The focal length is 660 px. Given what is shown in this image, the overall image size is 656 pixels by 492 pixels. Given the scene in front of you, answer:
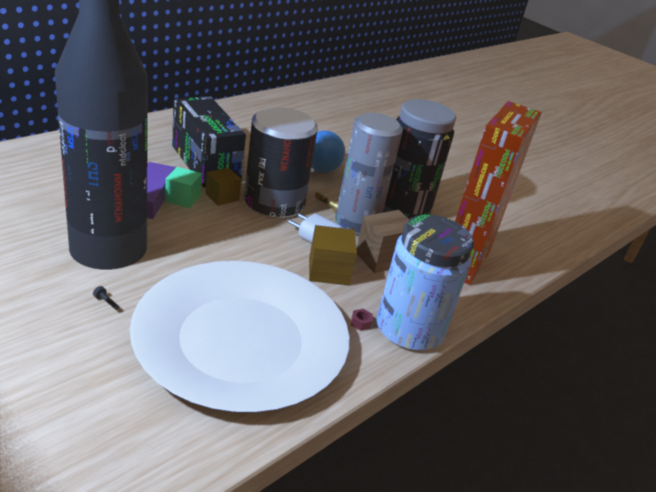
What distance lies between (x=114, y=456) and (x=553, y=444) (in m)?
1.164

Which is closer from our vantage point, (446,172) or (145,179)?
(145,179)

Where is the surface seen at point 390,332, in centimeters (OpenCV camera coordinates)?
(5.9, 8.1, 62.0)

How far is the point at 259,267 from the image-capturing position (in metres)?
0.665

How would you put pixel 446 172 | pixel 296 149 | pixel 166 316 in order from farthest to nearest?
pixel 446 172, pixel 296 149, pixel 166 316

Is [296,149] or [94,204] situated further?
[296,149]

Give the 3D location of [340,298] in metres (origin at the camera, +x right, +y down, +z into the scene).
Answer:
(0.013, 0.053, 0.672)

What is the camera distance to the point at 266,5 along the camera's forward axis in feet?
3.816

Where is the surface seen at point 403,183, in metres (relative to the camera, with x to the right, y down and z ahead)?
(0.089, -0.074, 0.779)

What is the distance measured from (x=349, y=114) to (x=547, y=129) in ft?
1.147

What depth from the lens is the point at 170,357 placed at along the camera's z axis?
556 millimetres

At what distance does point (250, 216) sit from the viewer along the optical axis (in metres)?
0.766

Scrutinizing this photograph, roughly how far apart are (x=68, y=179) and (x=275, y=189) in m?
0.227

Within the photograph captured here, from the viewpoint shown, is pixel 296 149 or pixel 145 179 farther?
pixel 296 149

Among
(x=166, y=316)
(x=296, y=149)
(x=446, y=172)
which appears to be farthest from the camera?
(x=446, y=172)

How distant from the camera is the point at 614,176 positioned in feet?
3.335

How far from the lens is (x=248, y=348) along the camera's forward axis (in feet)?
1.929

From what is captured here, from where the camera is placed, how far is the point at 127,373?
548 millimetres

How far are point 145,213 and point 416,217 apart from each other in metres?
0.265

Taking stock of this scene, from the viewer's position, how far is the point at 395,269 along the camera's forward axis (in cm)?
59.3

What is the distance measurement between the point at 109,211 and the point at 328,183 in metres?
0.323

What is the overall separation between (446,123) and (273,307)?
289 millimetres

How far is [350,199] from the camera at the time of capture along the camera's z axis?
745 mm
